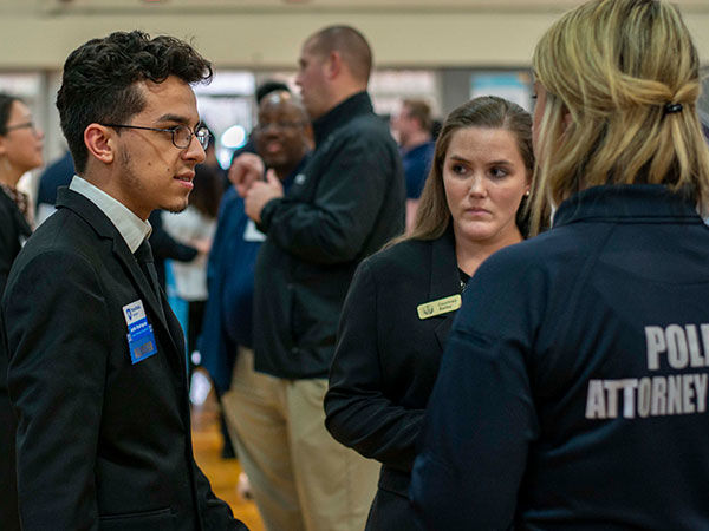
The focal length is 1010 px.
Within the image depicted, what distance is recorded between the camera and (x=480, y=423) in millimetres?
1205

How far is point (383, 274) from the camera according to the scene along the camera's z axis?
2.04 metres

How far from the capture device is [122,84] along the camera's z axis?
1.75 metres

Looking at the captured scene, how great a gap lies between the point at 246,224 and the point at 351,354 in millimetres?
1988

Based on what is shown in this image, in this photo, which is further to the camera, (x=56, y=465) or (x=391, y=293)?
(x=391, y=293)

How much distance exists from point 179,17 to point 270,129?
726cm

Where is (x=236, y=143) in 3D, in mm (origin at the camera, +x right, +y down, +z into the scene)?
(-1152, -1198, 9892)

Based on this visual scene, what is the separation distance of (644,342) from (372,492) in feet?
6.63

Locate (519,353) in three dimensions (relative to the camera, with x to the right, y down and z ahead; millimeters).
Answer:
(195, 104, 1196)

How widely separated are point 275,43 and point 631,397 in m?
9.90

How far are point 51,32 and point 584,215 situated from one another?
10.2m

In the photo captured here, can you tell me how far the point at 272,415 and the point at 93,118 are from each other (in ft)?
6.12

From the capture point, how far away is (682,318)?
4.01 ft

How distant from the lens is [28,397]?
153 cm

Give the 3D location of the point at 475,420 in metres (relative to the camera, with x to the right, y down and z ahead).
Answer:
(0.14, 0.19, 1.21)

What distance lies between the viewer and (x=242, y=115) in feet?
36.0

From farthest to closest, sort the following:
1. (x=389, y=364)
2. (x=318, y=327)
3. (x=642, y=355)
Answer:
(x=318, y=327)
(x=389, y=364)
(x=642, y=355)

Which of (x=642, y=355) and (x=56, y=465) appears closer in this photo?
(x=642, y=355)

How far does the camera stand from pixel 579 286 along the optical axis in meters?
1.20

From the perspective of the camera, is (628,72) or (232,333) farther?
(232,333)

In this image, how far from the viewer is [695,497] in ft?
4.07

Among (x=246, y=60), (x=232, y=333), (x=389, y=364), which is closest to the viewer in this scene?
(x=389, y=364)

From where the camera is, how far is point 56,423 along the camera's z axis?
151 centimetres
